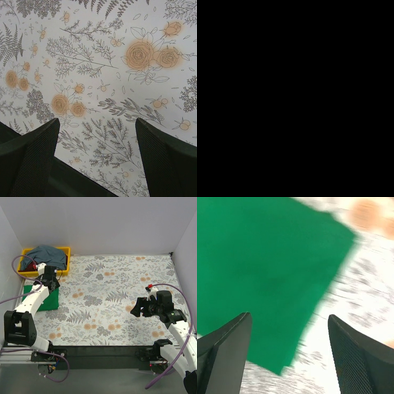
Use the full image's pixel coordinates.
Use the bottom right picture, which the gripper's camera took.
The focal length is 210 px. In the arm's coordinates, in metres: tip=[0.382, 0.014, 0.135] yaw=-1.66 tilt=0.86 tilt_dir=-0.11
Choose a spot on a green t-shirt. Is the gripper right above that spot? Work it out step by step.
Green t-shirt: pixel (240, 264)
Where the gripper would land: (287, 305)
Error right in the picture ≈ -0.056 m
Error up in the picture ≈ 0.049 m
Picture right, in the arm's axes = (cos(yaw), sin(yaw)) = (cos(-1.66), sin(-1.66)) = (-0.089, -0.996)
Picture up, in the arm's axes = (-sin(yaw), cos(yaw)) = (0.996, -0.089)
Move = error right · picture right + error up · picture up = -0.056 · (-0.089, -0.996) + 0.049 · (0.996, -0.089) = (0.054, 0.051) m
Goal = tip + move = (0.382, 0.014) + (0.054, 0.051) = (0.436, 0.065) m
Length of the move = √(0.054² + 0.051²) = 0.074 m
Lined up (within 0.02 m)? 0.074 ≥ 0.02, so no
